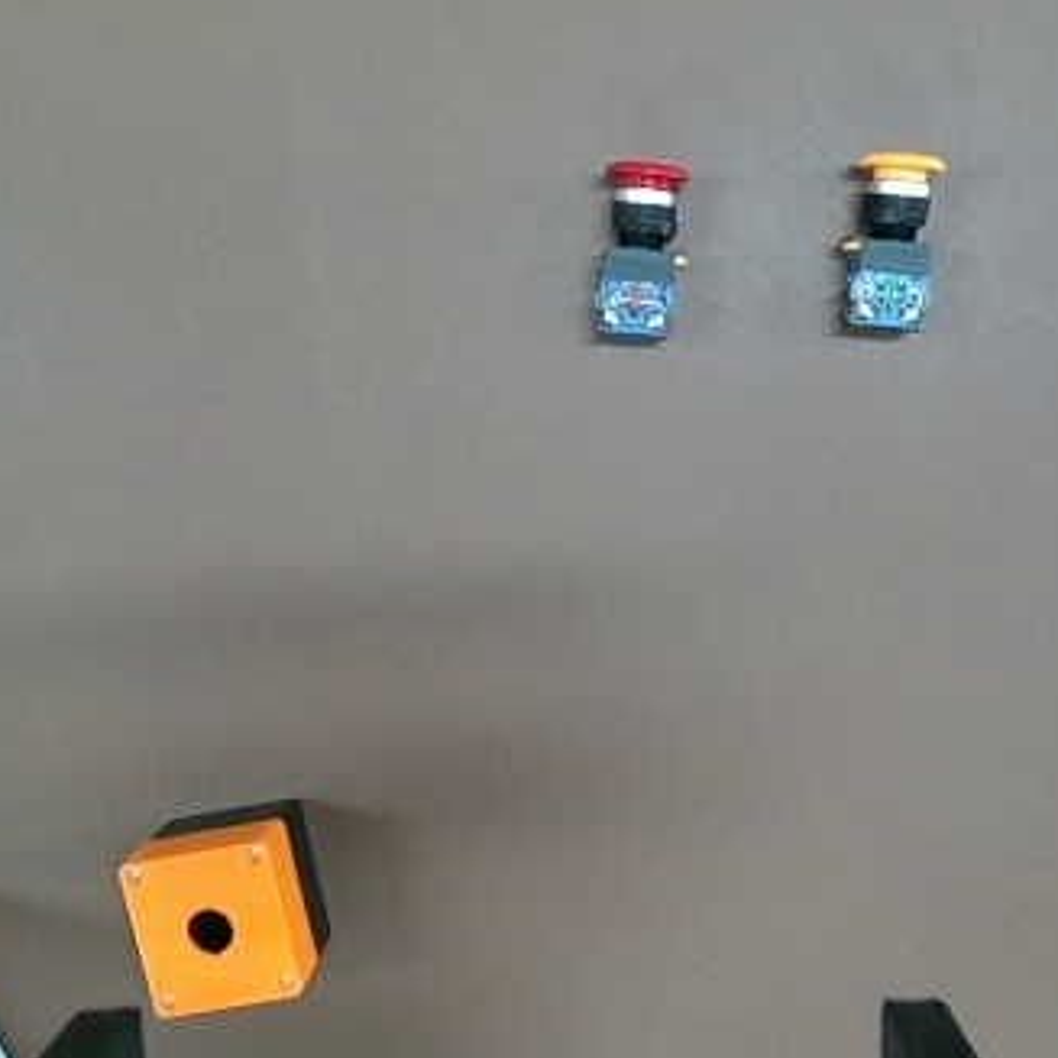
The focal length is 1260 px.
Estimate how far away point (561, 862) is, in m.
0.64
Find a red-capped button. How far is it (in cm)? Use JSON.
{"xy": [635, 176], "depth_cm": 55.8}
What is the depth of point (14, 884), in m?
0.65
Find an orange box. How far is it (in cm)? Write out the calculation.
Location: (224, 891)
Opposite edges: (133, 929), (317, 892)
Apparent span = √((317 - 133)² + (929 - 892)²) = 188 px
Real span ≈ 8.6 cm
Depth = focal length × real span / apparent span = 1260 × 8.6 / 188 = 57.6 cm
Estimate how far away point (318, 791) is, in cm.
63.5
